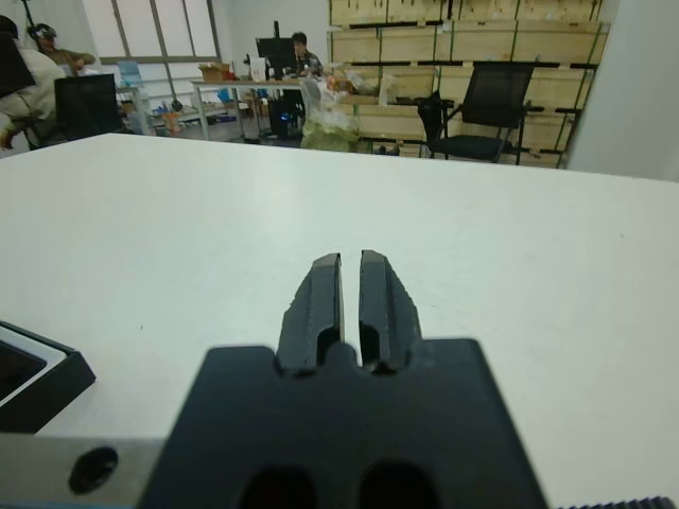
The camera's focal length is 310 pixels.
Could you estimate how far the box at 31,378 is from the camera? 0.140 m.
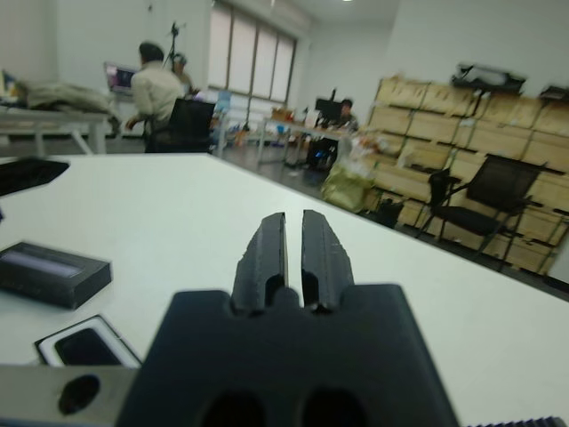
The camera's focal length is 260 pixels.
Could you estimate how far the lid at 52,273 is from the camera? 0.253 m.
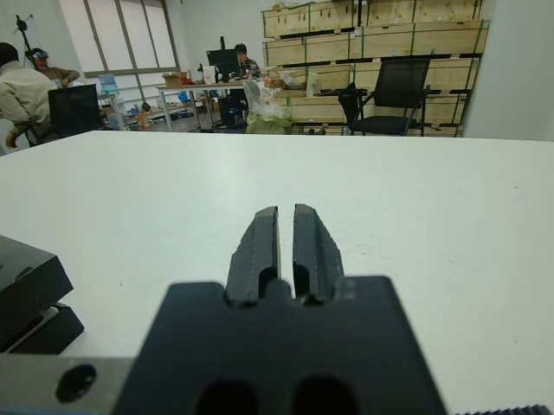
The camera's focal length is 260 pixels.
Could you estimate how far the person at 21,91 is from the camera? 1.688 m.
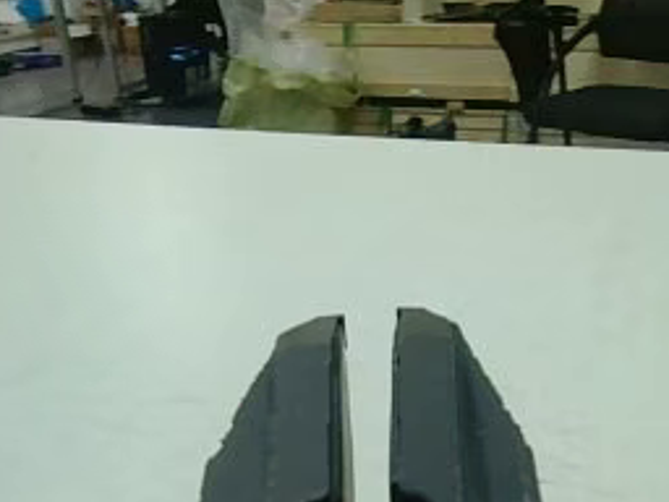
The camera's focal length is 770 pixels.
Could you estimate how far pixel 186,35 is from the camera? 4.348 m.
